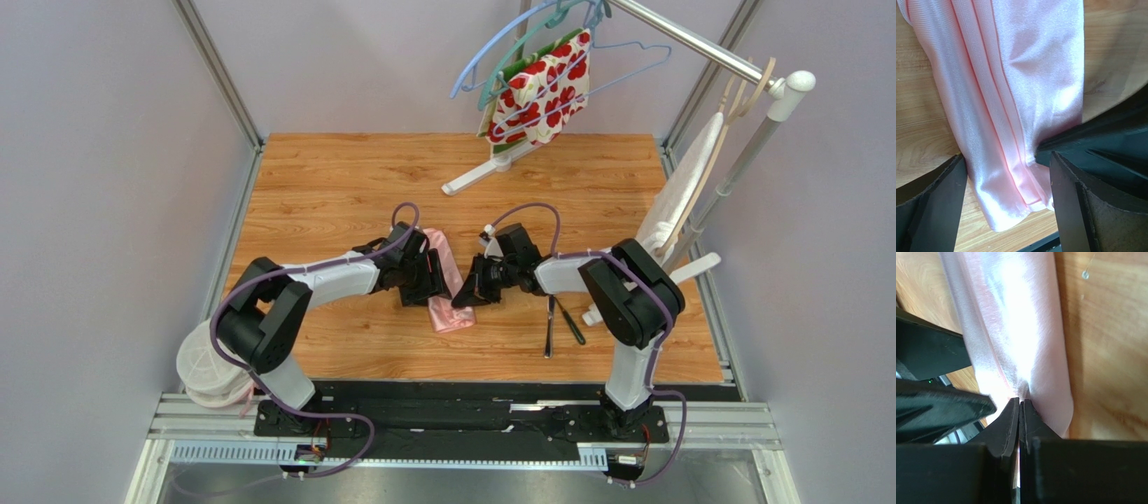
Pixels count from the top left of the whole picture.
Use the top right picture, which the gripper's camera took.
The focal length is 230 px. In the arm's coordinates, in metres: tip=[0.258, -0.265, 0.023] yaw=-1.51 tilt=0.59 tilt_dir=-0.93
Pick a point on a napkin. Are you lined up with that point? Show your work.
Napkin: at (1018, 62)
Where the gripper would land: (1004, 152)
Gap right in the image: about 0.011 m
Gap up in the image: about 0.058 m
Image right, in the arm's axes = (cos(yaw), sin(yaw)) = (cos(-1.51), sin(-1.51)) = (0.061, -0.998)
Image up, in the arm's axes = (-sin(yaw), cos(yaw)) = (0.998, 0.061)
Move = gap right * image right + gap up * image up = 0.011 * (0.061, -0.998) + 0.058 * (0.998, 0.061) = (0.059, -0.007) m
New position = tip + move = (0.258, -0.265) + (0.059, -0.007) = (0.317, -0.272) m
Length of the move = sqrt(0.059^2 + (-0.007)^2) = 0.059 m
Lined up (within 0.02 m)? 0.059 >= 0.02, so no
